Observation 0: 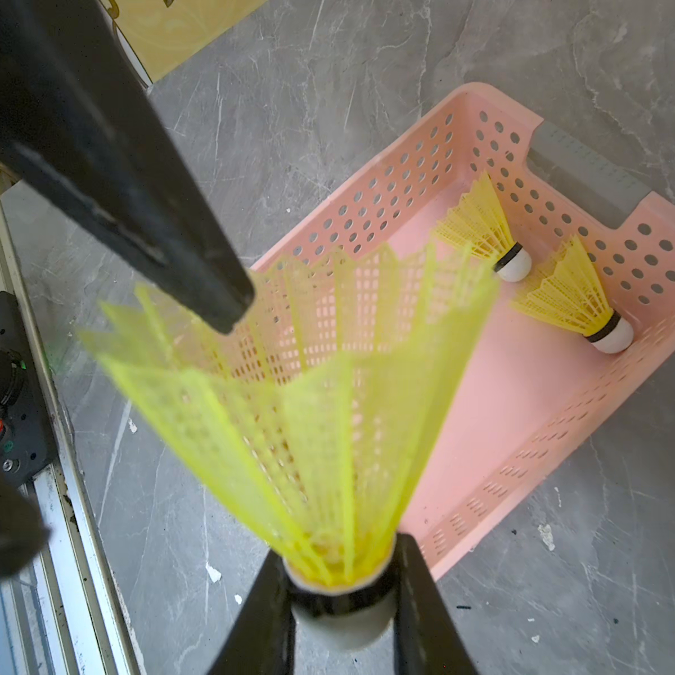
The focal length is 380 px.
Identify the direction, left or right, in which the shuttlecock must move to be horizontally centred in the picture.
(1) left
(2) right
1
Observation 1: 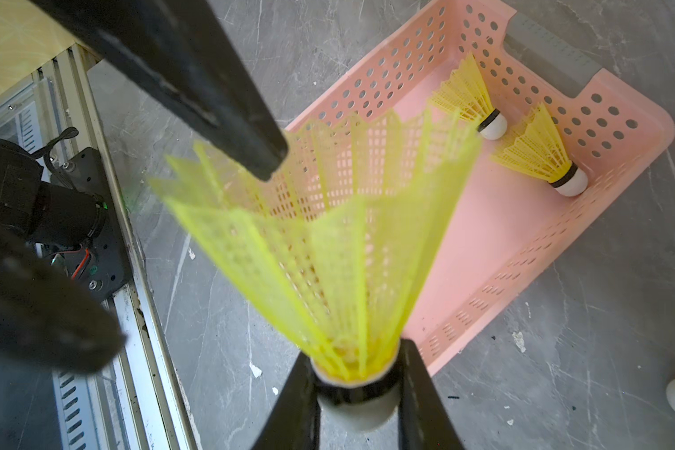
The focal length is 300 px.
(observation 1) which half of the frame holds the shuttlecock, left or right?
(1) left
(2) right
2
